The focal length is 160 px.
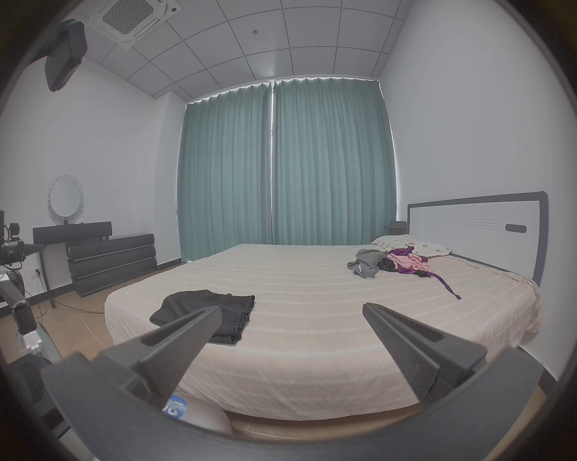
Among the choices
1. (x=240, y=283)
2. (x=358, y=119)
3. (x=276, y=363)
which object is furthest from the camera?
(x=358, y=119)

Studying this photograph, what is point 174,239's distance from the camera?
2231 millimetres

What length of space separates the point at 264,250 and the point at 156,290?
100.2 centimetres

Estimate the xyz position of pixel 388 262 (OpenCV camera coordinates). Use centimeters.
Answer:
(58.8, 18.4, 81.3)

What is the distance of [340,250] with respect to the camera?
4.440ft

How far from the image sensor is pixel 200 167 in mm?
2172

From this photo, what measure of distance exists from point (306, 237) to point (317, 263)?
1042mm

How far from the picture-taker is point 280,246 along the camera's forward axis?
170.7 centimetres

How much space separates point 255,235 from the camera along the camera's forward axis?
2.14 meters

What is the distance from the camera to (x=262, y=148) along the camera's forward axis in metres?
2.00

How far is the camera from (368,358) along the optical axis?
0.875 feet

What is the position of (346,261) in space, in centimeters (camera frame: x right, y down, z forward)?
(39.3, 21.1, 101.3)

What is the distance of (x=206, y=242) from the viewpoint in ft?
7.53

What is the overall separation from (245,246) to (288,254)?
61.2cm

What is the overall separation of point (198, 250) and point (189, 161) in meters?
1.49

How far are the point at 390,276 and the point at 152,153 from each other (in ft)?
9.89

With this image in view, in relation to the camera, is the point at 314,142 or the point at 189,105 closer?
the point at 314,142

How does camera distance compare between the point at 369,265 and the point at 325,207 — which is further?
the point at 325,207

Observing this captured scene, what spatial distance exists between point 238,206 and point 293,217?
793 millimetres

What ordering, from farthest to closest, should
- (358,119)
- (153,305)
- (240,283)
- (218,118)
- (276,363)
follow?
(218,118) > (358,119) > (240,283) > (153,305) > (276,363)

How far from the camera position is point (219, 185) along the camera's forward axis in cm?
215.5

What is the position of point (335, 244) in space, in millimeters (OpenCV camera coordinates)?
(615, 175, 1993)
